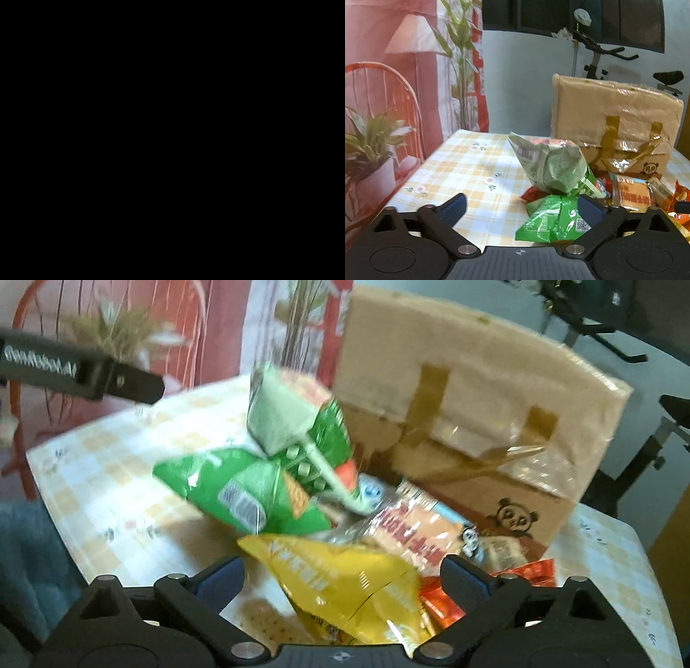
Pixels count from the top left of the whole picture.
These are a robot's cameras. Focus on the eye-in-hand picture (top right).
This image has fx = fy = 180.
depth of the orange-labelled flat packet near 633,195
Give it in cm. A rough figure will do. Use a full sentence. The camera is separated from the orange-labelled flat packet near 633,195 by 26cm.
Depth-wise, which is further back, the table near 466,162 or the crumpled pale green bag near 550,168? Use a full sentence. In terms of distance to the camera, between the table near 466,162 and the crumpled pale green bag near 550,168 the larger belongs to the table.
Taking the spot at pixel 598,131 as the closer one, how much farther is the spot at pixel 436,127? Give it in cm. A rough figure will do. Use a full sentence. Behind the spot at pixel 598,131, at a greater camera distance, sits the spot at pixel 436,127, by 26cm.
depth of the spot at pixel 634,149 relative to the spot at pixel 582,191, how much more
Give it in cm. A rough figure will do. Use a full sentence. The distance from the camera to the spot at pixel 634,149 exceeds that to the spot at pixel 582,191 by 5cm.
